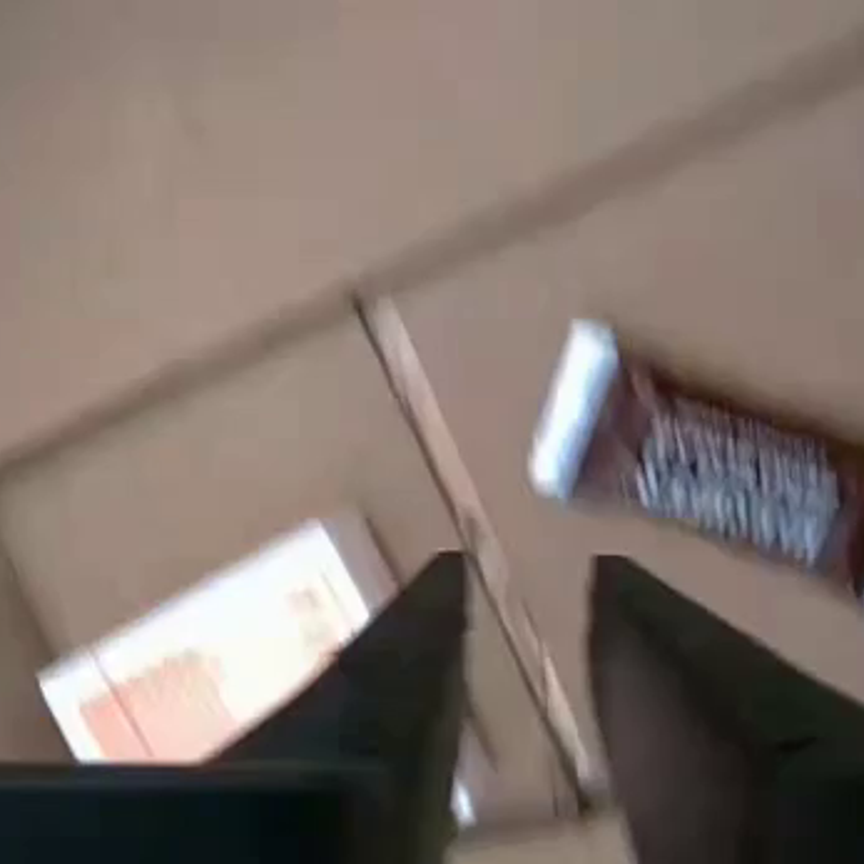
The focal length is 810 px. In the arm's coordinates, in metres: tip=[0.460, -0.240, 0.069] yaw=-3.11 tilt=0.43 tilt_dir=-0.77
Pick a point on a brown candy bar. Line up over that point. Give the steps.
Brown candy bar: at (755, 489)
Where the gripper would land: (598, 523)
Gap right in the image ≈ 0.030 m
Gap up in the image ≈ 0.009 m
Image right, in the arm's axes = (cos(yaw), sin(yaw)) = (cos(-3.11), sin(-3.11)) = (-1.000, -0.032)
Image up, in the arm's axes = (-sin(yaw), cos(yaw)) = (0.032, -1.000)
Move = gap right × image right + gap up × image up = 0.030 × (-1.000, -0.032) + 0.009 × (0.032, -1.000) = (-0.030, -0.010) m
Goal = tip + move = (0.460, -0.240) + (-0.030, -0.010) = (0.430, -0.250) m
Distance to move = √((-0.030)² + (-0.010)²) = 0.032 m
Lined up already (within 0.02 m)? 0.032 ≥ 0.02, so no
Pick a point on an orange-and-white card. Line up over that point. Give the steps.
Orange-and-white card: at (222, 651)
Where the gripper would land: (598, 523)
Gap right in the image ≈ -0.093 m
Gap up in the image ≈ -0.037 m
Image right, in the arm's axes = (cos(yaw), sin(yaw)) = (cos(-3.11), sin(-3.11)) = (-1.000, -0.032)
Image up, in the arm's axes = (-sin(yaw), cos(yaw)) = (0.032, -1.000)
Move = gap right × image right + gap up × image up = -0.093 × (-1.000, -0.032) + (-0.037) × (0.032, -1.000) = (0.092, 0.040) m
Goal = tip + move = (0.460, -0.240) + (0.092, 0.040) = (0.552, -0.200) m
Distance to move = √(0.092² + 0.040²) = 0.100 m
Lined up already (within 0.02 m)? 0.100 ≥ 0.02, so no
